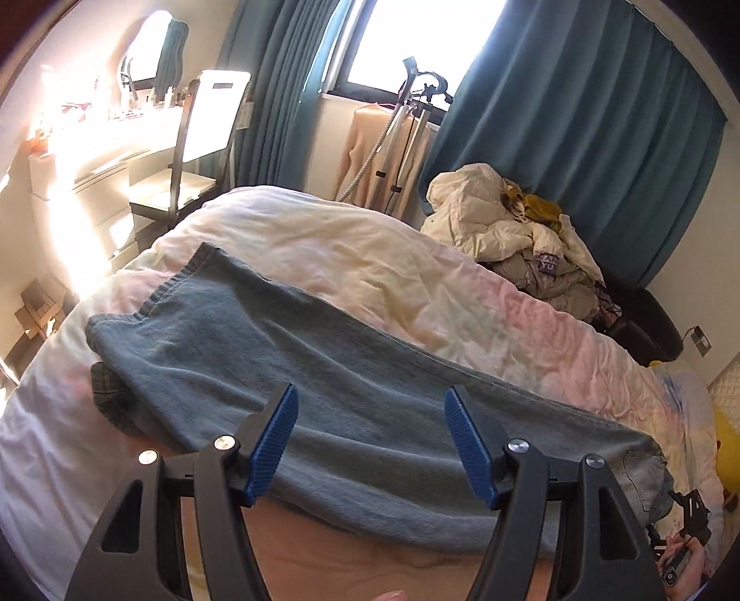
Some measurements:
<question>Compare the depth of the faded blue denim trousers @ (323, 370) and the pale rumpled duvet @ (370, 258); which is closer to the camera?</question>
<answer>the faded blue denim trousers</answer>
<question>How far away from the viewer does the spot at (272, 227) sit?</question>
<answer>roughly 41.0 cm</answer>
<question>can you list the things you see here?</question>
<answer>there are blue jeans, a pastel duvet, teal curtains, a window, a chair, a white dressing table with a mirror, a garment steamer-like stand, a pile of clothes and a gripper with blue pads.</answer>
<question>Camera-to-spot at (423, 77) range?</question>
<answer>roughly 83.2 cm</answer>
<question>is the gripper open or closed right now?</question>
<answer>the gripper is open, with a wide gap between its blue pads.</answer>
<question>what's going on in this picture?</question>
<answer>a pair of jeans is laid out on a rumpled bed in a sunny bedroom, with a black gripper with blue pads in front of it.</answer>
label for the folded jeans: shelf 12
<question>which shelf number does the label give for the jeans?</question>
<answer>the label says shelf 12.</answer>
